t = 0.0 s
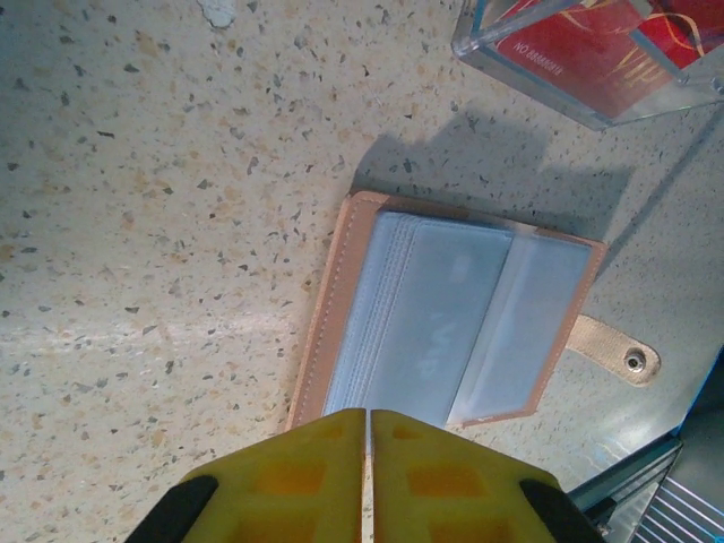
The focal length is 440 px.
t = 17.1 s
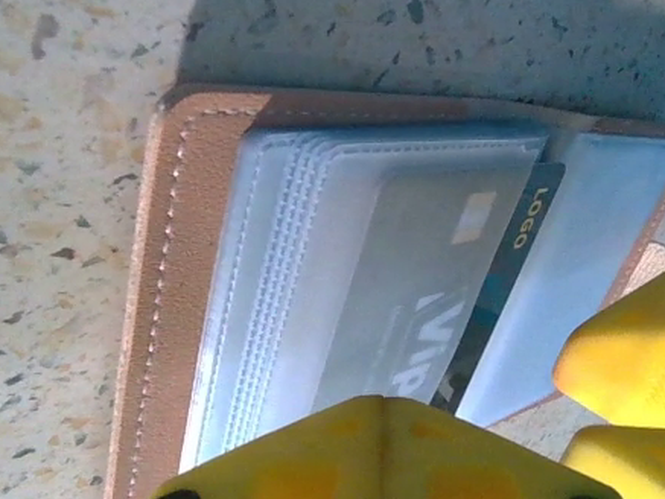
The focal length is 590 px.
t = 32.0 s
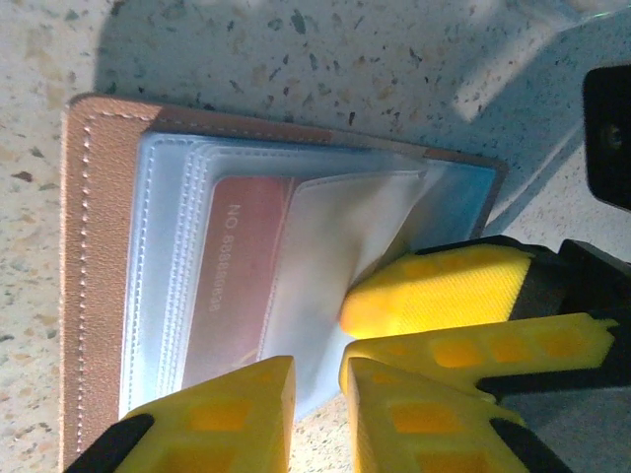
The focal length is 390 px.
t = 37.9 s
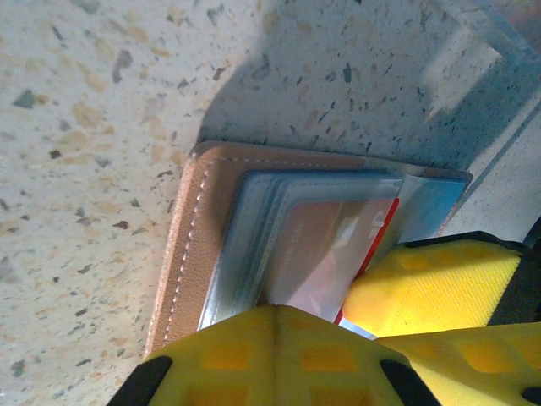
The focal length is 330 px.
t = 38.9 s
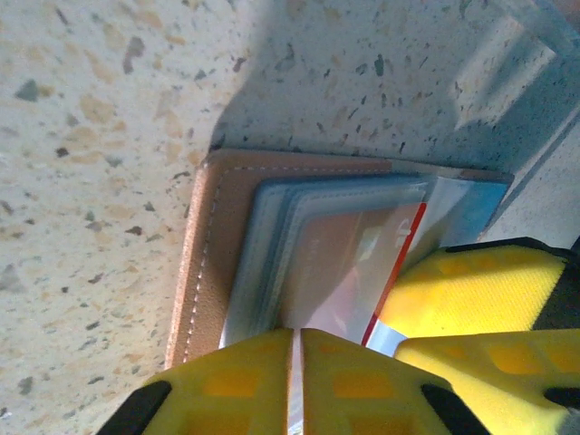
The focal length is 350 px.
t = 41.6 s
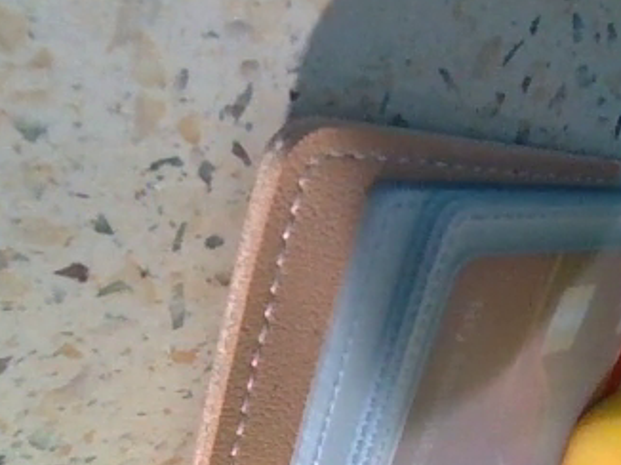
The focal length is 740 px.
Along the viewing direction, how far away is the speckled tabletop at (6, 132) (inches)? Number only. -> 2.5
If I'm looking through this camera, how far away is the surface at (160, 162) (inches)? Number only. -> 2.8
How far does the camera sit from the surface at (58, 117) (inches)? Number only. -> 2.6
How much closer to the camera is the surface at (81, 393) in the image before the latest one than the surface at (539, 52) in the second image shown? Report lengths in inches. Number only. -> 1.7
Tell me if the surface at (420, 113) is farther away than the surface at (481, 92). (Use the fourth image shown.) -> No
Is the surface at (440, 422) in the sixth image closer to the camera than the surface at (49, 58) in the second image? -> No
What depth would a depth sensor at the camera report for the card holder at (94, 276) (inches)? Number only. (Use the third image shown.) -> 3.3
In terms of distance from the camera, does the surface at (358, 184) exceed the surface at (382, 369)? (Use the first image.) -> No
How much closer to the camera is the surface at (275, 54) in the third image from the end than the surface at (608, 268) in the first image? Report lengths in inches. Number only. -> 7.9
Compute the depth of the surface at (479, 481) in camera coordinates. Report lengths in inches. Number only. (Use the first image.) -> 2.5
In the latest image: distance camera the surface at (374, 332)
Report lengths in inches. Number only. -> 3.3
